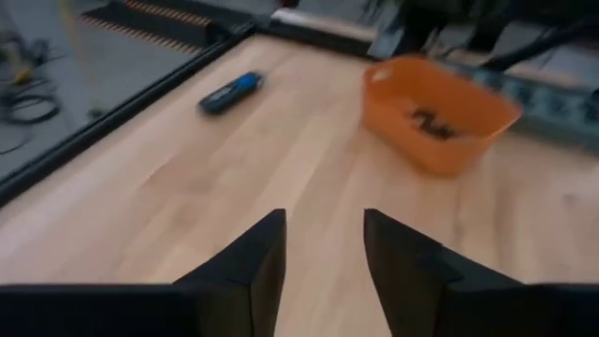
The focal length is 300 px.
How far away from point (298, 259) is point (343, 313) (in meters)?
0.071

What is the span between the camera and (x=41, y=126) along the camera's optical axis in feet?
5.864

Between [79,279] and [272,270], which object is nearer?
[272,270]

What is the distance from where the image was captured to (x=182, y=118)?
0.490 m

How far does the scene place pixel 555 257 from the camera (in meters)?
0.352

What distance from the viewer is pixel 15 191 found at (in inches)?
14.15

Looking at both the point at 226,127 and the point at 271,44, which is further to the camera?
the point at 271,44

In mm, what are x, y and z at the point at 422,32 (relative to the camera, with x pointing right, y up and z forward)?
(241, 279, 602)

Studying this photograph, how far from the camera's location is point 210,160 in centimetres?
42.7

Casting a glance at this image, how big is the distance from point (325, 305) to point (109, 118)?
0.406 m

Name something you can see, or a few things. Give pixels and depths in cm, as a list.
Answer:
- orange tray [440, 111]: 53.4 cm

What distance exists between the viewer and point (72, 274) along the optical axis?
0.302 meters

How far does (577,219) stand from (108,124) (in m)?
0.666

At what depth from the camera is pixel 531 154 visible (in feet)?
1.581

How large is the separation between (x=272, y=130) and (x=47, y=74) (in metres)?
2.566

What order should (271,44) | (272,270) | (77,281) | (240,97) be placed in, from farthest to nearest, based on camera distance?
(271,44), (240,97), (77,281), (272,270)

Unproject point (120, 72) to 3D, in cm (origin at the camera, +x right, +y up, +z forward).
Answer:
(-135.9, 74.5, 225.1)

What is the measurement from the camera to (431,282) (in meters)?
0.064
